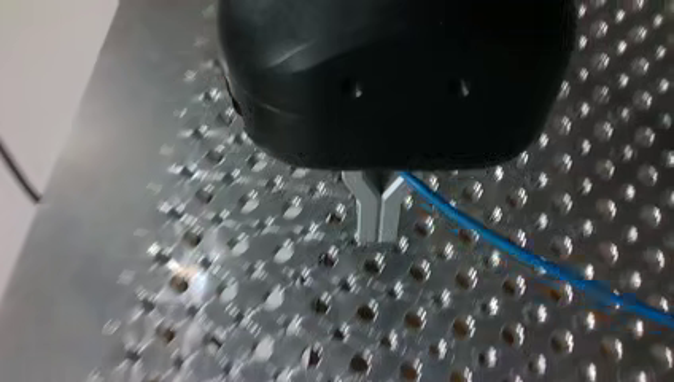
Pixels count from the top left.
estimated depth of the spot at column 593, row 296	207 mm
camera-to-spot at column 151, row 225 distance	216 mm
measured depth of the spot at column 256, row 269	209 mm
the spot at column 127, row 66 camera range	245 mm
